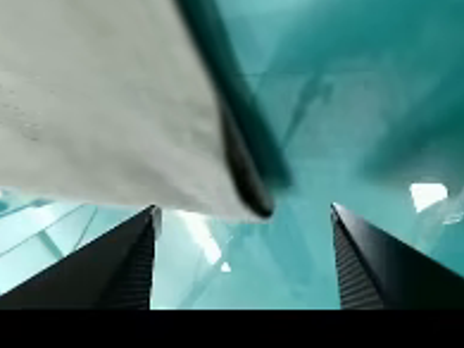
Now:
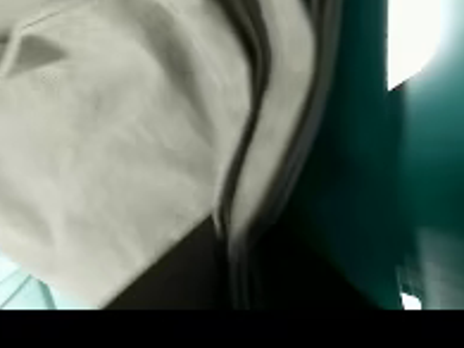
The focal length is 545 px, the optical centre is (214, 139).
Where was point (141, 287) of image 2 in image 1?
on the gripper
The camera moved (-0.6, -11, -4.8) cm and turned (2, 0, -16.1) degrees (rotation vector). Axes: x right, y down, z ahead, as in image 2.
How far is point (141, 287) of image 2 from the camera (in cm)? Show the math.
Match in image 1: it moves with the camera, so can't triangulate
Estimated depth ≈ 11.3 cm
